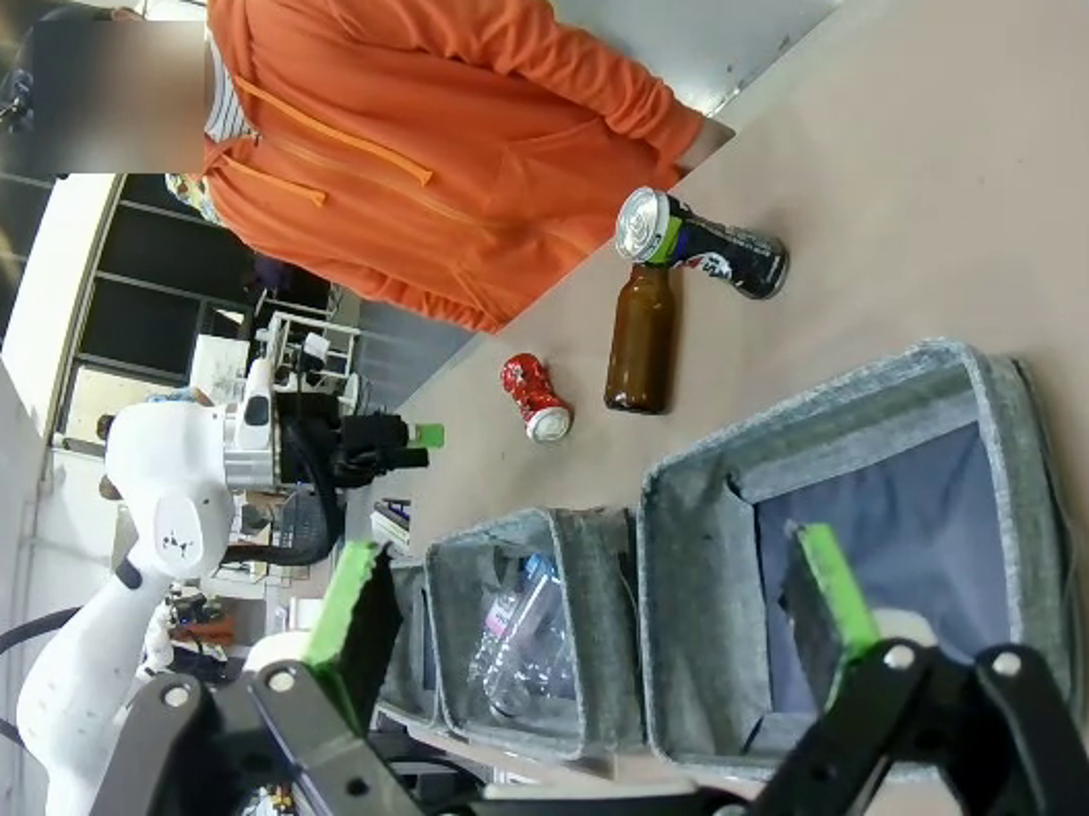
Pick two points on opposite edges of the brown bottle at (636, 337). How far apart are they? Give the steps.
Physical size ≈ 5.3 cm
Endpoints: (614, 334), (672, 343)
Size in pixels = √((672 - 614)² + (343 - 334)²) = 59 px
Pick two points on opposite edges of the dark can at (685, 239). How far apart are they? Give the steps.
Physical size ≈ 14.1 cm
Endpoints: (618, 217), (787, 273)
Size in pixels = √((787 - 618)² + (273 - 217)²) = 178 px
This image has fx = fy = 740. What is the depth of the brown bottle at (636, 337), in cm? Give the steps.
Distance = focal length × physical size / size in pixels = 740 × 5.3 / 59 = 66.5 cm
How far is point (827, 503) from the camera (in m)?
0.477
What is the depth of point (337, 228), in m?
0.933
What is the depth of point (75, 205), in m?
5.194
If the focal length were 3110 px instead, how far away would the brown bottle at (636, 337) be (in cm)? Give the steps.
Distance = focal length × physical size / size in pixels = 3110 × 5.3 / 59 = 279.4 cm
